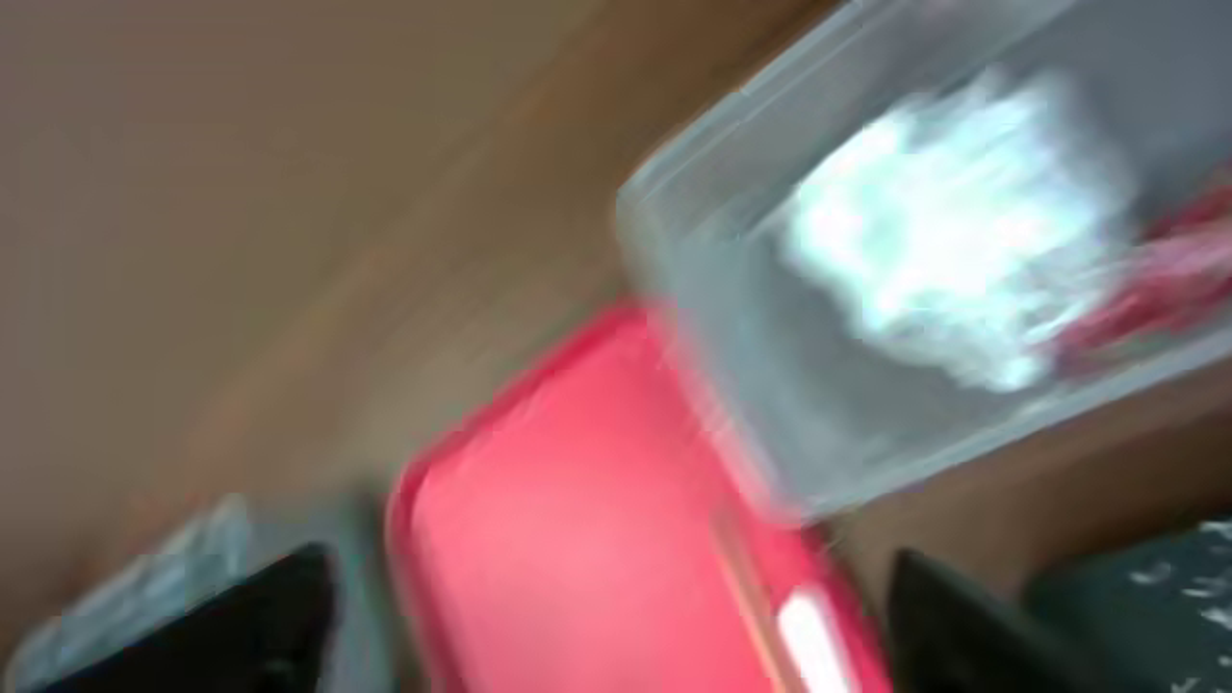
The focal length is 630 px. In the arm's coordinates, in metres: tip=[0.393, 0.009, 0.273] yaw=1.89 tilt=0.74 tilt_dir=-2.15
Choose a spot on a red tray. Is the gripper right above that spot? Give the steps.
Red tray: pixel (566, 590)
Where the gripper would land: (871, 469)
Offset right in the image ≈ -0.200 m
Offset up in the image ≈ -0.090 m
Image right, in the arm's axes = (cos(yaw), sin(yaw)) = (cos(1.89), sin(1.89)) = (-0.314, 0.949)
Image up, in the arm's axes = (-sin(yaw), cos(yaw)) = (-0.949, -0.314)
Move = offset right × image right + offset up × image up = -0.200 × (-0.314, 0.949) + (-0.090) × (-0.949, -0.314) = (0.148, -0.162) m
Goal = tip + move = (0.393, 0.009) + (0.148, -0.162) = (0.541, -0.153) m
Distance to move = √(0.148² + (-0.162)²) = 0.219 m
Lined up (within 0.02 m)? 0.219 ≥ 0.02, so no
